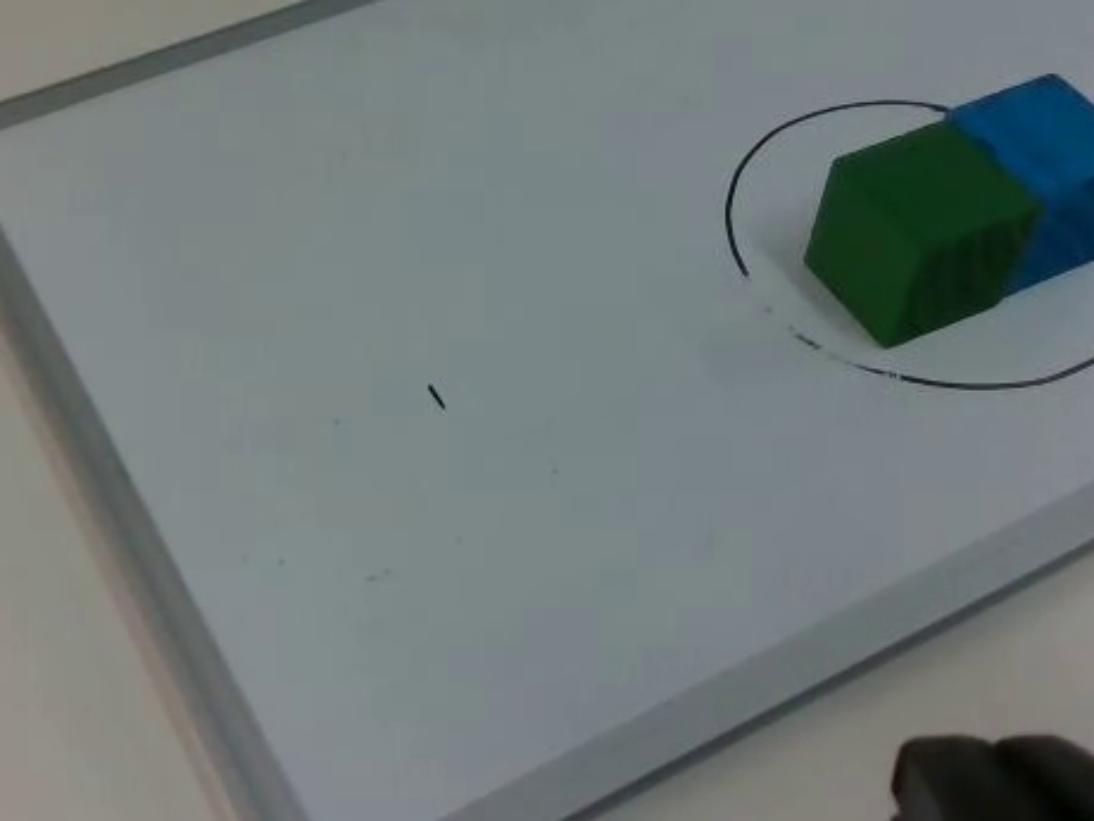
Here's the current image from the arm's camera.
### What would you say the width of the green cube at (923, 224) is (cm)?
7.6

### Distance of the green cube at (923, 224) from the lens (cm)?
48.2

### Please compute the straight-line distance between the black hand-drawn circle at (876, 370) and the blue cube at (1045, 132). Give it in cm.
9.9

